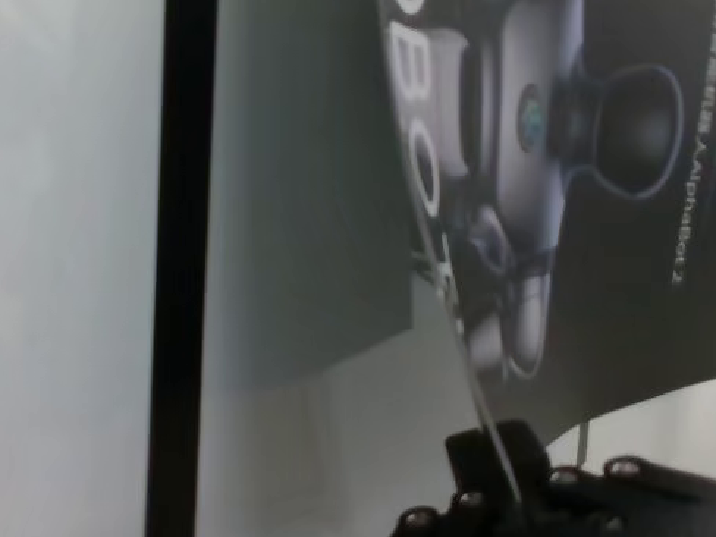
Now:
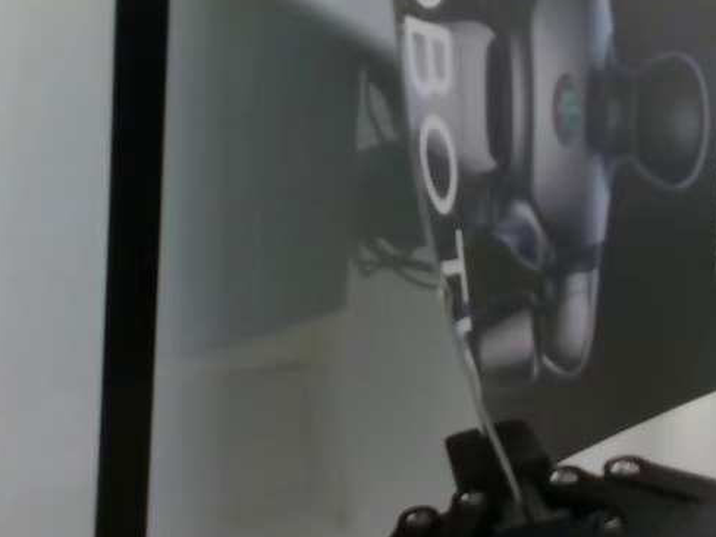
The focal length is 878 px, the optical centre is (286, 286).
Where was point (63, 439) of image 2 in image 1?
[108, 483]
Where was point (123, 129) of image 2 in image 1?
[171, 159]
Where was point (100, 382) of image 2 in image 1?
[145, 422]
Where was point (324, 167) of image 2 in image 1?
[366, 193]
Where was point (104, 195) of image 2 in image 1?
[151, 228]
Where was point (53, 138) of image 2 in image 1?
[101, 170]
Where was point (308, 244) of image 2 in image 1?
[350, 272]
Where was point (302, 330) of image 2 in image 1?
[343, 361]
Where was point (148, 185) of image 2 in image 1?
[195, 216]
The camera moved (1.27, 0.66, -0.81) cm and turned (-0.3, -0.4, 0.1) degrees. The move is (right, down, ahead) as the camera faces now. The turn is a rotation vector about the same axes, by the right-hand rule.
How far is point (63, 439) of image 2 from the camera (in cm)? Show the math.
In image 1: (108, 483)
Lens distortion: small
Without the rotation = (108, 483) rotated by (0.3, 0.4, -0.1) degrees = (115, 478)
Disparity in x = 115 - 63 = 52 px
Pixels from centre = 115 - 286 = -171 px
Depth = (focal length · move right - pixels from centre · move ahead) / disparity = (878 · 1.27 - (-171) · (-0.81)) / 52 = (1115.06 - 138.51) / 52 = 976.55 / 52 = 18.8 cm
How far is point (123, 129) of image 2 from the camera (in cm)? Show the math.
In image 1: (171, 159)
Lens distortion: small
Without the rotation = (171, 159) rotated by (0.3, 0.4, -0.1) degrees = (177, 155)
Disparity in x = 177 - 123 = 54 px
Pixels from centre = 177 - 286 = -109 px
Depth = (focal length · move right - pixels from centre · move ahead) / disparity = (878 · 1.27 - (-109) · (-0.81)) / 54 = (1115.06 - 88.29) / 54 = 1026.77 / 54 = 19.0 cm
